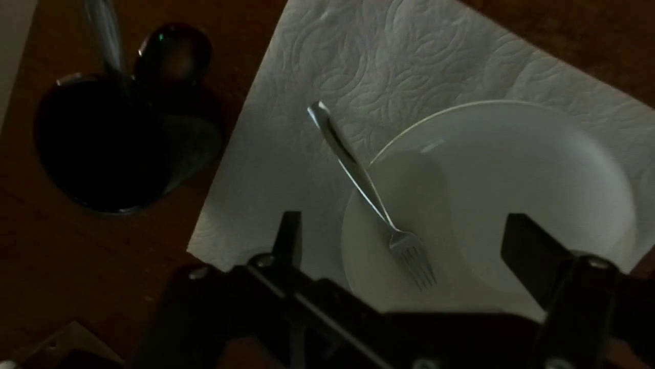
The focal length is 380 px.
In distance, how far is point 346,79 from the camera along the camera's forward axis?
0.957 feet

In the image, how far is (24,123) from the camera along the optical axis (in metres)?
0.324

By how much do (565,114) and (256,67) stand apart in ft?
0.783

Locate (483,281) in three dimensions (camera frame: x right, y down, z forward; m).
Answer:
(0.133, 0.082, 0.323)

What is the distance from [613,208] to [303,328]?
0.969ft

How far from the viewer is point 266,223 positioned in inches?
13.02

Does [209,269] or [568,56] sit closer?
[209,269]

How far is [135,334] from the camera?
1.241ft

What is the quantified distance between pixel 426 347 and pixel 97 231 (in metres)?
0.361

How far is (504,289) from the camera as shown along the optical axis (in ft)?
1.060

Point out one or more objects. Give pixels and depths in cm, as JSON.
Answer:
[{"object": "plate", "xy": [491, 205], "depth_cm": 30.4}, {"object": "fork", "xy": [367, 190], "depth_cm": 30.2}]

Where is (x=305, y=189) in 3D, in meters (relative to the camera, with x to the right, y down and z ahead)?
(-0.020, 0.004, 0.319)

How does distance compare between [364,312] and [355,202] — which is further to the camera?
[355,202]

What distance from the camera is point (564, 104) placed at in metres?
0.283

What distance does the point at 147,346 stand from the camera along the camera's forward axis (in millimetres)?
82

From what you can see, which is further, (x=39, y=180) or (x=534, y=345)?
(x=39, y=180)

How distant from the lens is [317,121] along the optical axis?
0.986 ft

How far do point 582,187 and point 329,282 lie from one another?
27.3 cm
